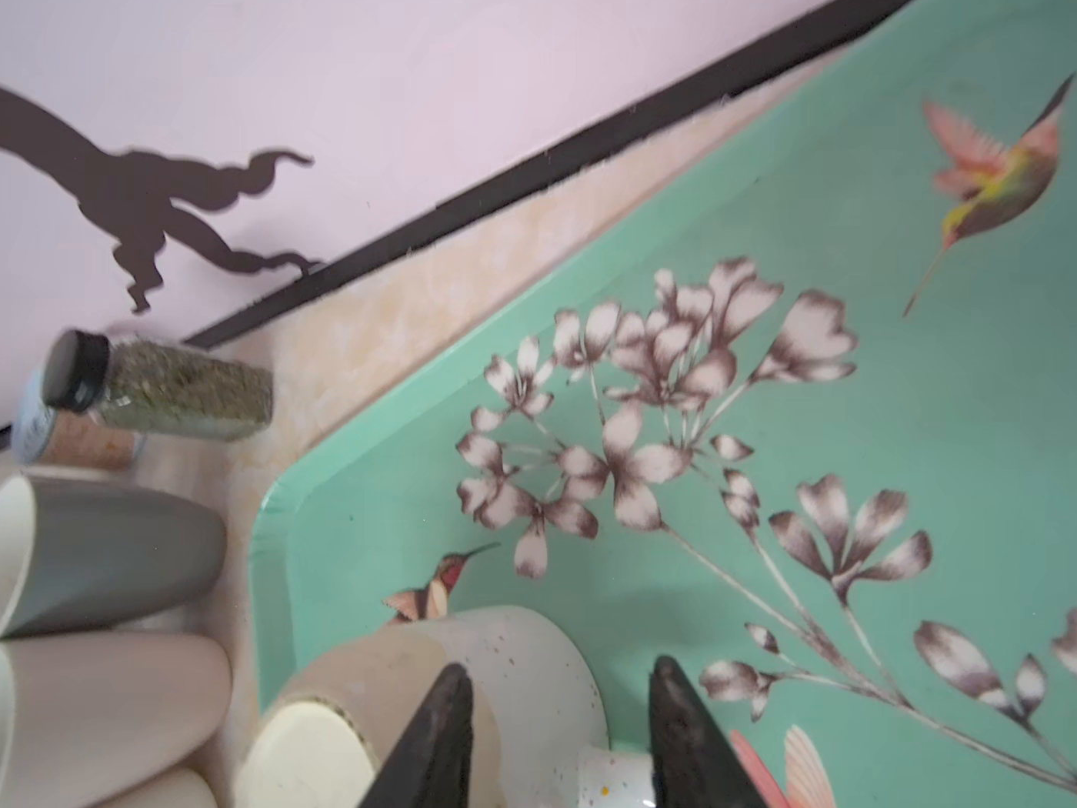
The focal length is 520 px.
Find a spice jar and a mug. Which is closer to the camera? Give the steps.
Spice jar: pixel (158, 388), depth: about 29.3 cm
Mug: pixel (77, 712), depth: about 24.3 cm
Compare the depths: 24.3 < 29.3
Closer: mug
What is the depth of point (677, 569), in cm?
19.2
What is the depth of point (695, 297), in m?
0.212
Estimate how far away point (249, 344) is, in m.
0.380
